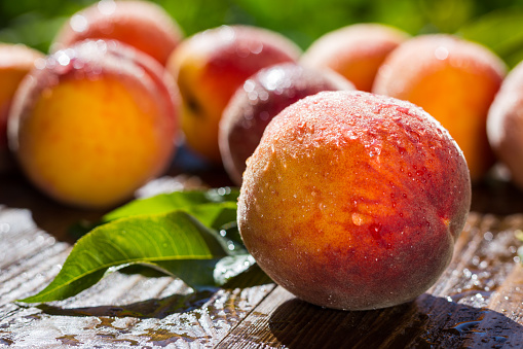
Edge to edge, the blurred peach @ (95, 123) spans 7.4 centimeters.
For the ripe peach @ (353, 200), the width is 7.0 centimeters.
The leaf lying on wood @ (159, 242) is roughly 2.6 centimeters across.
